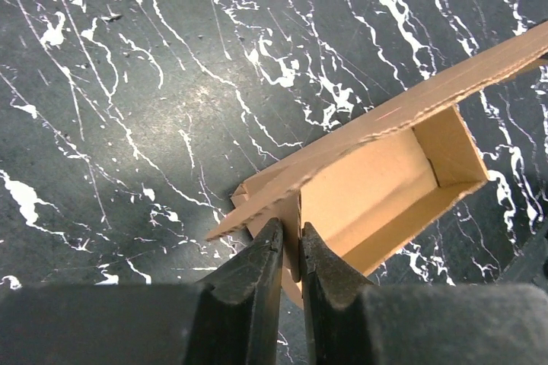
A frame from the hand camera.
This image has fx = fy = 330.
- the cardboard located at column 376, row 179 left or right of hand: right
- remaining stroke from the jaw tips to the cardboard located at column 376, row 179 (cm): 10.6
